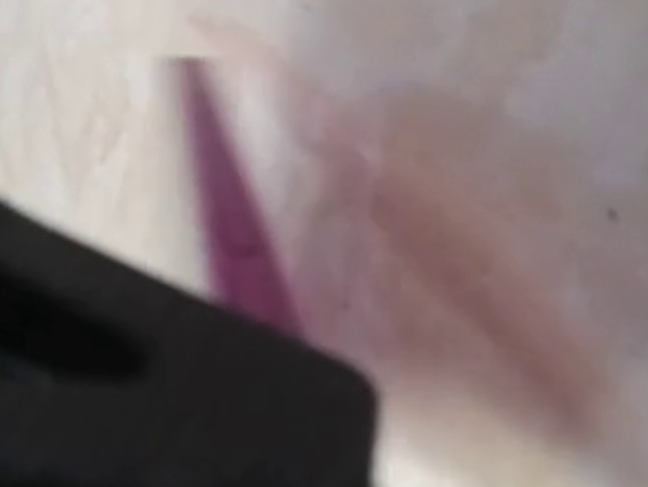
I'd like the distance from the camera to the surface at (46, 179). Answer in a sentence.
The camera is separated from the surface at (46, 179) by 27.4 cm.
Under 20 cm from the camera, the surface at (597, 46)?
yes
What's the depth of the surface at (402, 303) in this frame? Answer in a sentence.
The distance from the camera to the surface at (402, 303) is 17.4 cm.
